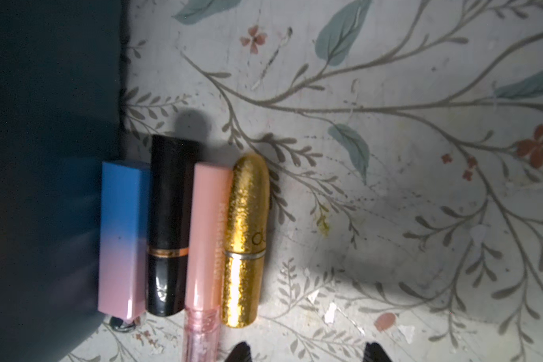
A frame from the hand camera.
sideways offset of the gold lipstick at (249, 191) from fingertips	left by 2.6 centimeters
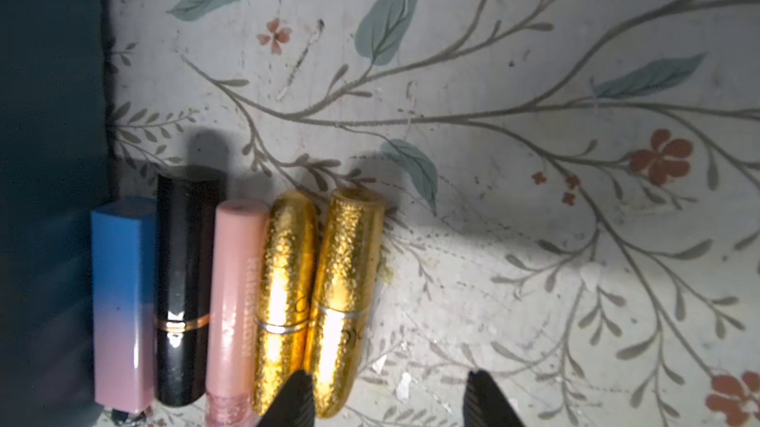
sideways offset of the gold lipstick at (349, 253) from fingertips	left by 1.5 centimeters
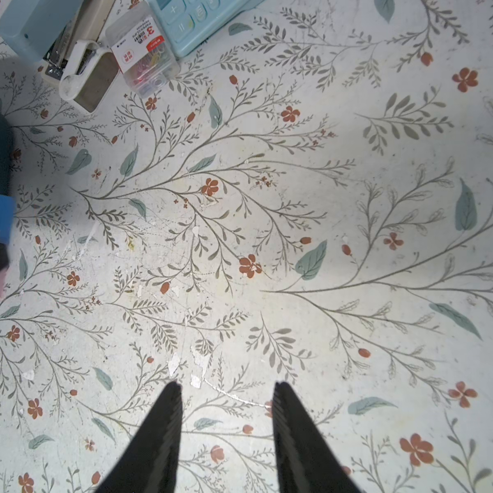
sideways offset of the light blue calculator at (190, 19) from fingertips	left by 4.0 centimeters
